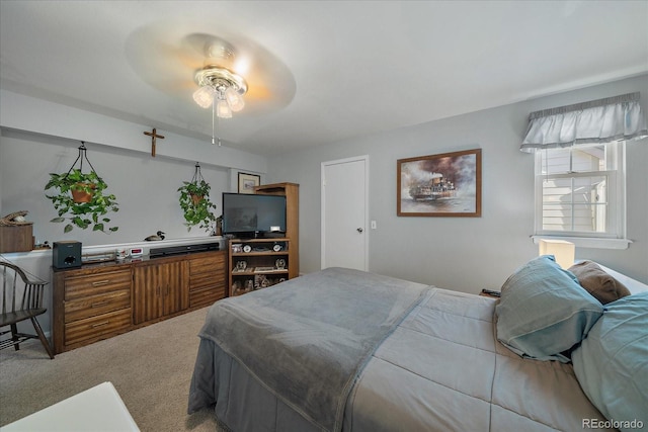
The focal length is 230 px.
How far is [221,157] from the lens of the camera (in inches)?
144

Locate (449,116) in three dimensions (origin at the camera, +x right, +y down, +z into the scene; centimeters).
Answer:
(141, -112, 260)

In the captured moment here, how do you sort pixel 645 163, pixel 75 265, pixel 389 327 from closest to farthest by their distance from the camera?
pixel 389 327, pixel 645 163, pixel 75 265

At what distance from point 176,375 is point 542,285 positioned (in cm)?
246

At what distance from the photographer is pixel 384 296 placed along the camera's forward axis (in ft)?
5.37

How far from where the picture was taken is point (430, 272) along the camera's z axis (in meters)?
2.73

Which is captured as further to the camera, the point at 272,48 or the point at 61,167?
the point at 61,167

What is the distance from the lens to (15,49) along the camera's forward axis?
5.01 feet

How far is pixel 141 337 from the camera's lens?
2311 millimetres

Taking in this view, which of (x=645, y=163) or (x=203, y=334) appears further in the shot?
(x=645, y=163)

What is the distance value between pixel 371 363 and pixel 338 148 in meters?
3.02

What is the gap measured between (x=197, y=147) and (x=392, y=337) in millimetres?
3504

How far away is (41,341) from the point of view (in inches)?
79.6

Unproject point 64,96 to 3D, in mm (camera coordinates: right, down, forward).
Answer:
(-2400, -1104, 2131)

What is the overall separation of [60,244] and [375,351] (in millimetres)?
2896

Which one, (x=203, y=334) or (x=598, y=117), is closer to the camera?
(x=203, y=334)

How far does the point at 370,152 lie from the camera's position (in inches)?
126

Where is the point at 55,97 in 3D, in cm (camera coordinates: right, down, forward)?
(-250, -110, 215)

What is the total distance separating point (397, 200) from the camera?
9.71 ft

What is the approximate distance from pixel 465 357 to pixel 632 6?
2.02 m

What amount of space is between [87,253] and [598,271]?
418 centimetres

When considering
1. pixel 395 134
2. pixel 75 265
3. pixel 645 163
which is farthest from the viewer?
pixel 395 134

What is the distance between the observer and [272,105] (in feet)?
7.58
